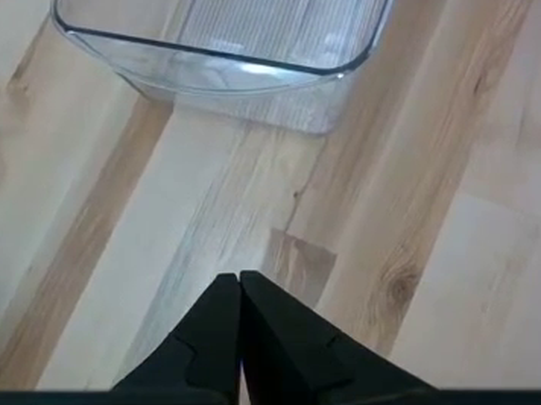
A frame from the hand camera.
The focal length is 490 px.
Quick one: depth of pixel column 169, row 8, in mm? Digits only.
340
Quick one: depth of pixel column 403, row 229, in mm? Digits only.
287
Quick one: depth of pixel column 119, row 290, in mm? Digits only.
293
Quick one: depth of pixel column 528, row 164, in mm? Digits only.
290
